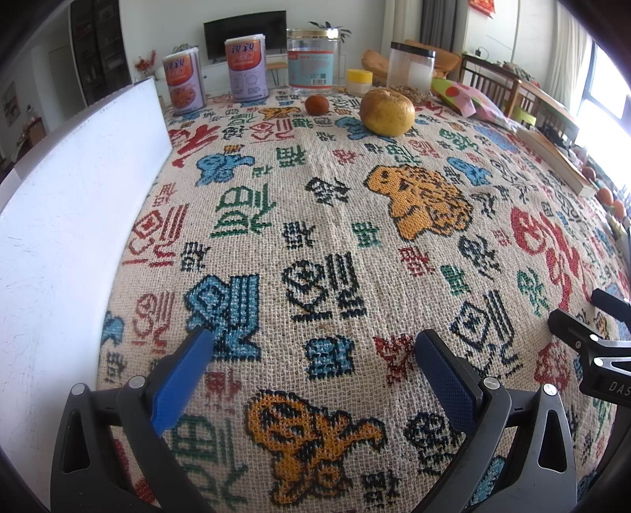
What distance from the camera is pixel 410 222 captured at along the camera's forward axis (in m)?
0.160

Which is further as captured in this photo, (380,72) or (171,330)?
(380,72)

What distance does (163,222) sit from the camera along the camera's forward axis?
16.4 cm

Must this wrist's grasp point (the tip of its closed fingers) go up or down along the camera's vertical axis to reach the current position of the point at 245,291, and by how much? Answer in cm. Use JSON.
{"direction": "up", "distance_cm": 1.8}

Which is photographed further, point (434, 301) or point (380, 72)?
point (380, 72)

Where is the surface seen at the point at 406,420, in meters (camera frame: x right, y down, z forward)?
(0.043, 0.072, 0.088)

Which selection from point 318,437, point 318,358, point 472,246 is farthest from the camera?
point 472,246

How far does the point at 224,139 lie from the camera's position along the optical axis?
0.806ft

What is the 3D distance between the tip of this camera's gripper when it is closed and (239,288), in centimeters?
4.5

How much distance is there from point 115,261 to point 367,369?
180mm

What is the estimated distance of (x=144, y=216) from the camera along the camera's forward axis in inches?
6.69

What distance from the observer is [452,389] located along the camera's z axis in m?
0.069

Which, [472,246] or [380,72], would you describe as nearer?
[472,246]

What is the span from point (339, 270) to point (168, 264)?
11.0 centimetres

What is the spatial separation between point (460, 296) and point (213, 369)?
0.142 metres

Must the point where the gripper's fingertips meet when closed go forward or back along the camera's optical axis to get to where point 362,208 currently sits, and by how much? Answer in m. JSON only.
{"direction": "forward", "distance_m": 0.036}

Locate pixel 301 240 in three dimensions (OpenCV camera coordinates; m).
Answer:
(-0.007, -0.013, 0.151)

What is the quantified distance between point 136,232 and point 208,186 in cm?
7.4

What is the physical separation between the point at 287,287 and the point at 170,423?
91mm

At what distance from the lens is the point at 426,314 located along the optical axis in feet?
0.393

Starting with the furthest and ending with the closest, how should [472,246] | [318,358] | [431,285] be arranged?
1. [472,246]
2. [431,285]
3. [318,358]

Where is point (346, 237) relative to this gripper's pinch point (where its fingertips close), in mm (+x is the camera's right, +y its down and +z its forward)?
(22, -50, 21)

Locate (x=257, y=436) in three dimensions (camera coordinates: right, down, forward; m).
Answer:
(-0.024, 0.077, 0.085)

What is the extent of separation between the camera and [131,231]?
0.160 metres

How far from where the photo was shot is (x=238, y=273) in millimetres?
137

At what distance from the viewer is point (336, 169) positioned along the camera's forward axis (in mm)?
199

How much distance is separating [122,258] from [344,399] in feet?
0.577
